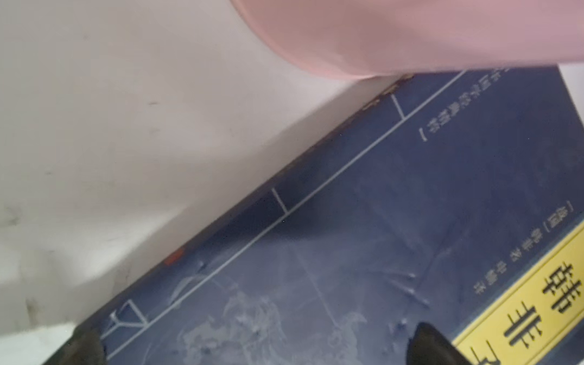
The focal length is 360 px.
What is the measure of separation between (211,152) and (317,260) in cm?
4.6

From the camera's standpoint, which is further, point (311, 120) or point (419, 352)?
point (311, 120)

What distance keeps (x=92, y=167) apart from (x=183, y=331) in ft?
0.167

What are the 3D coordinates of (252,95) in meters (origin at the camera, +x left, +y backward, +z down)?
(0.013, -0.110, -0.025)

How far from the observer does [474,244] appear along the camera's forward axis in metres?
0.144

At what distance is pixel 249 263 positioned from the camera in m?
0.112

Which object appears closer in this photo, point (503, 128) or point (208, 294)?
point (208, 294)

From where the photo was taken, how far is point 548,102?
0.148 m

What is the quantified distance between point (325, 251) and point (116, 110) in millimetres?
75

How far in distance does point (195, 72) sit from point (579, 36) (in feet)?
0.277

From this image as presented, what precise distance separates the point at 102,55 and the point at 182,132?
0.029 m

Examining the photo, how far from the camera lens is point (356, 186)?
122 mm

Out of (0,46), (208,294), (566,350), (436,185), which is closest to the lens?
(0,46)

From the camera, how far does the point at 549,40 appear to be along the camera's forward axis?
56mm

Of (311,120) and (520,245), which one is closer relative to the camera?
(311,120)

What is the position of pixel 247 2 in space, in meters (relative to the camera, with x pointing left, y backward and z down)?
(0.012, -0.096, -0.047)

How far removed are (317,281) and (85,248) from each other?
0.230ft

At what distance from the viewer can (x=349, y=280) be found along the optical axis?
0.415 ft

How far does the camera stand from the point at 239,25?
10.4cm

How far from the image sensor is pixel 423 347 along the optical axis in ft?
0.314

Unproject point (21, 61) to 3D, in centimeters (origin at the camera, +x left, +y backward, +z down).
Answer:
(6.9, -8.4, -2.9)

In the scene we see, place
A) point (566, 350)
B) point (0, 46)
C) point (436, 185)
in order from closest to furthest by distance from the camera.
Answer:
point (0, 46) < point (436, 185) < point (566, 350)

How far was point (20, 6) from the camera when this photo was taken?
8.1cm
